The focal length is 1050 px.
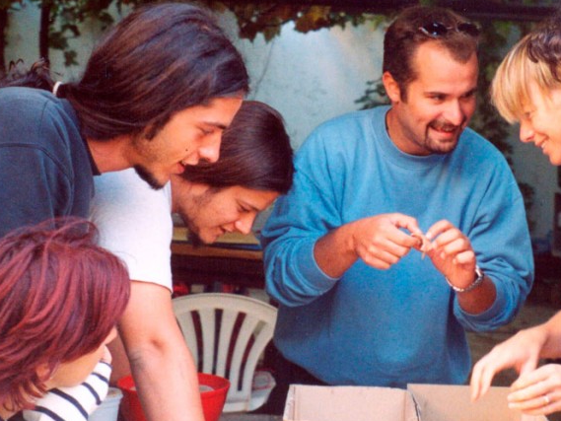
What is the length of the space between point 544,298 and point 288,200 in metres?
6.38

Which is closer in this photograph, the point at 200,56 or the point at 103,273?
the point at 103,273

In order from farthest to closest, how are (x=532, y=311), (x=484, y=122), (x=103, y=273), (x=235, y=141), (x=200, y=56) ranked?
(x=484, y=122) → (x=532, y=311) → (x=235, y=141) → (x=200, y=56) → (x=103, y=273)

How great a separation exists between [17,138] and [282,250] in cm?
100

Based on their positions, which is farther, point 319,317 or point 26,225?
point 319,317

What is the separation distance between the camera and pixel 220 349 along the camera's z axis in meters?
3.62

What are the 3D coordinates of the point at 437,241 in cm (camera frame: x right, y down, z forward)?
(35, 7, 229)

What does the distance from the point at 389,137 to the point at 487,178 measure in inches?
11.2

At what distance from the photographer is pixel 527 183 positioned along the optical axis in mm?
10241

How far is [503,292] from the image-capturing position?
2548 millimetres

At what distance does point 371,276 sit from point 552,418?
11.5 ft

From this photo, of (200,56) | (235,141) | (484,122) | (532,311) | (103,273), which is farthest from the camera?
(484,122)

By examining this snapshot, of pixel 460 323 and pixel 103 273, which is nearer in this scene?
pixel 103 273

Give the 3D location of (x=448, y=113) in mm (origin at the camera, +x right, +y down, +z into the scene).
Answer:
(430, -248, 2653)

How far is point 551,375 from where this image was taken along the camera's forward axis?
1.97m

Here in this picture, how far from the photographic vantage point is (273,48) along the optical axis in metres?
10.4

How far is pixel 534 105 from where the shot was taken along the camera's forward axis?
2.33m

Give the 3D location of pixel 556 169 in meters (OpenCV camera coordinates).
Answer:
(2.46, -0.37, 9.13)

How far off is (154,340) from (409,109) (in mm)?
976

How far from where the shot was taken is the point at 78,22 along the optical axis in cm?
943

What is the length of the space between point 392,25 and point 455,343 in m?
0.87

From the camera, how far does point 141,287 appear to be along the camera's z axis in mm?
2095

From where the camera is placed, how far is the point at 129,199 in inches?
84.5
